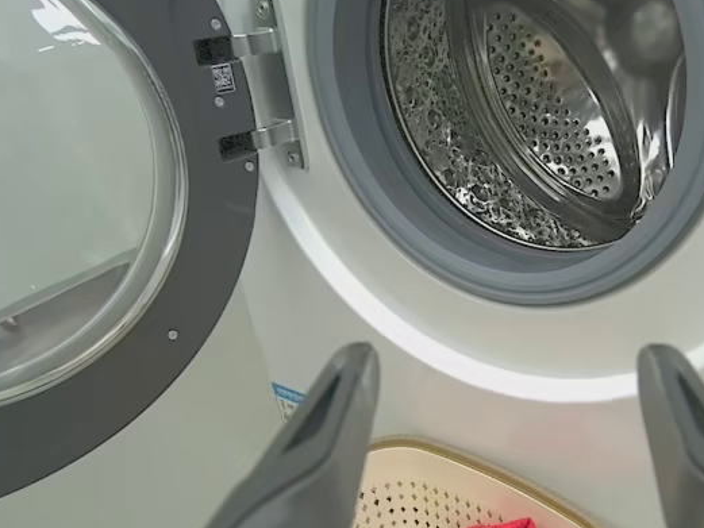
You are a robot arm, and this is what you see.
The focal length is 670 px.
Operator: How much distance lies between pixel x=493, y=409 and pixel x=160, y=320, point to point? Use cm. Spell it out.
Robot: Twenty-five centimetres
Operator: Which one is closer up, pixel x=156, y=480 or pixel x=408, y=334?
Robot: Pixel x=408, y=334
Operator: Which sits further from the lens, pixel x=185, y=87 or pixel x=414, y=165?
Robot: Pixel x=414, y=165
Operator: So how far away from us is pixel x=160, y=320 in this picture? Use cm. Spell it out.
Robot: Forty-nine centimetres
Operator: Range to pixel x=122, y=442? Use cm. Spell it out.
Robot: Eighty-seven centimetres
